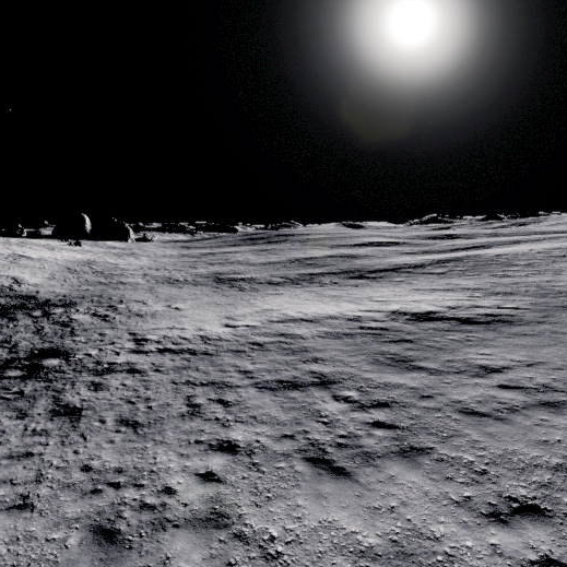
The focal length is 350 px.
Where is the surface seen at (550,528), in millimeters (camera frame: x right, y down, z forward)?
(4047, 3723, 4963)

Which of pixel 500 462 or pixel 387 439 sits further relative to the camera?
pixel 387 439

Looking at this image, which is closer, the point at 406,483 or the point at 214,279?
the point at 406,483

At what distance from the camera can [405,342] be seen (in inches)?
561

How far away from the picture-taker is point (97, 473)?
750 centimetres

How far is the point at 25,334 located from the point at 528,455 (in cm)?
2509

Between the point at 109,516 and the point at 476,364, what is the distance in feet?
35.8

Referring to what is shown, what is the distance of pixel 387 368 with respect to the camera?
11745 mm

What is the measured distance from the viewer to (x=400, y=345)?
548 inches

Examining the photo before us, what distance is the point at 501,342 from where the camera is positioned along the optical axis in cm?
1297

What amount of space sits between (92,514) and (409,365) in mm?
9758

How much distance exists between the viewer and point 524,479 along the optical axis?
600cm

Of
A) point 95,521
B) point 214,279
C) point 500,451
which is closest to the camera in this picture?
point 95,521

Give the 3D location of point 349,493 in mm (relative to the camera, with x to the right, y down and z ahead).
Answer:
(1206, 3860, 6138)

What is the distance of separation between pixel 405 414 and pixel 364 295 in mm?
17254

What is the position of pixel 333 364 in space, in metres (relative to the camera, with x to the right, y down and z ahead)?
(1.85, 3.00, 12.58)

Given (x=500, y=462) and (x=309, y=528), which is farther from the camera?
(x=500, y=462)

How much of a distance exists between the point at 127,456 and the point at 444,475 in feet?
22.7

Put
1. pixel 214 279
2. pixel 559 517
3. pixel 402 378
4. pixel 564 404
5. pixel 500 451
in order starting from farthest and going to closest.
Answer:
pixel 214 279 → pixel 402 378 → pixel 564 404 → pixel 500 451 → pixel 559 517

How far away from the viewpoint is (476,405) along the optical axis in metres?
8.68

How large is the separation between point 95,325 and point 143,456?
16.9m

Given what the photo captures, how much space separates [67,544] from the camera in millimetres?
5682

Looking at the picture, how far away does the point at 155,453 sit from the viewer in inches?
315
